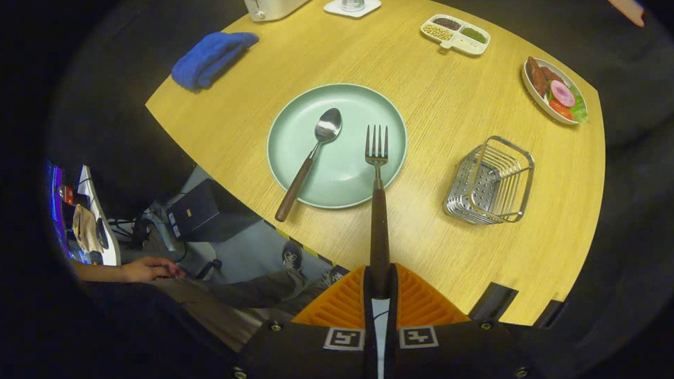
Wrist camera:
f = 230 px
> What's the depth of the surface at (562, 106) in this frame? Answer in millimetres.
279
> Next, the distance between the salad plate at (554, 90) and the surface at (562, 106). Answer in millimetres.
46
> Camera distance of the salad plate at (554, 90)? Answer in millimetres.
283
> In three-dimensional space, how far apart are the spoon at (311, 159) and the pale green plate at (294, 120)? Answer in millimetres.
93
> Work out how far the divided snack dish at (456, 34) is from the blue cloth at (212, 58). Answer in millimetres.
567
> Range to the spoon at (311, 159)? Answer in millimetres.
322
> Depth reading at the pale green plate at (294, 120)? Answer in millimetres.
357
